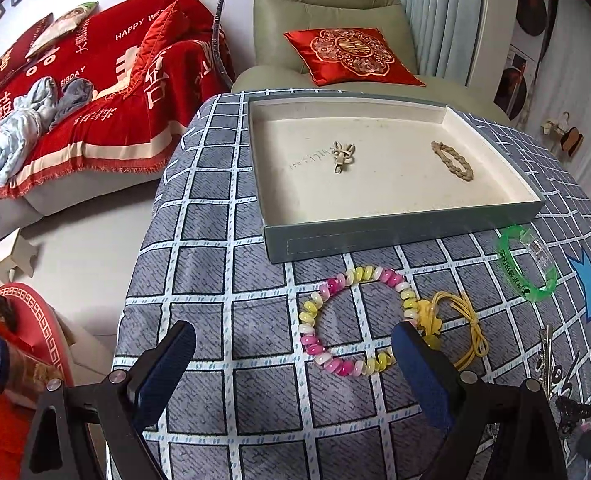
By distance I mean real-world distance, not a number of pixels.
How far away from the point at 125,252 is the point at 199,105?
621 mm

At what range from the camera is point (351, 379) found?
0.390 feet

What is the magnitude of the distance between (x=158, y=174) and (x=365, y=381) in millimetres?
932

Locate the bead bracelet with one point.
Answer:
[352,321]

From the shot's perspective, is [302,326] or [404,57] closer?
[302,326]

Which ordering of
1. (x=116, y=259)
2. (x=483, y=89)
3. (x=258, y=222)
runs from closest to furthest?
1. (x=258, y=222)
2. (x=116, y=259)
3. (x=483, y=89)

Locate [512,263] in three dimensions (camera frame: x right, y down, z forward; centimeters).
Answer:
(17.6, 1.6, 15.2)

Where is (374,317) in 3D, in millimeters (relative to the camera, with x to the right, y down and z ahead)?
(47, 45, 141)

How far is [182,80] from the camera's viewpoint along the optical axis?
1.954 feet

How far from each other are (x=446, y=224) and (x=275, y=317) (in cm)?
13.5

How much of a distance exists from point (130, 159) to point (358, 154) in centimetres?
81.5

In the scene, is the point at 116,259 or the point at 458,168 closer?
the point at 458,168

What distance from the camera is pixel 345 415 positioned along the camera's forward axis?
0.107 m

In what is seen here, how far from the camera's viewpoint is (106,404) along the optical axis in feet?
0.157

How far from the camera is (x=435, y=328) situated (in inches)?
5.04

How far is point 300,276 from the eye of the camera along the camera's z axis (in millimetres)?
159

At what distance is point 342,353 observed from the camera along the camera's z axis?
5.03 inches

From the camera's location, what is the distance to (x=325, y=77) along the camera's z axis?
71.3 centimetres
